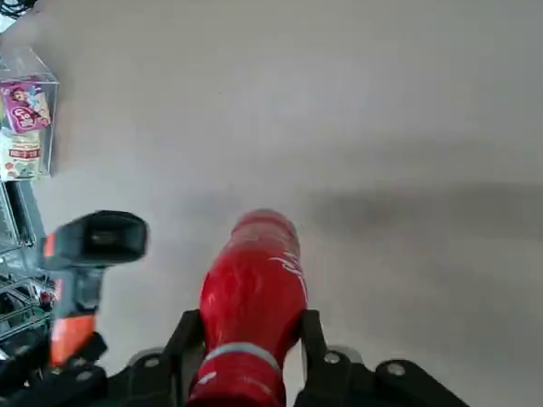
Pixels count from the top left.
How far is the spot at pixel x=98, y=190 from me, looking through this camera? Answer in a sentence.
It's about 87.8 cm away.
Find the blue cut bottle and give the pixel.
I don't see the blue cut bottle anywhere in the frame.
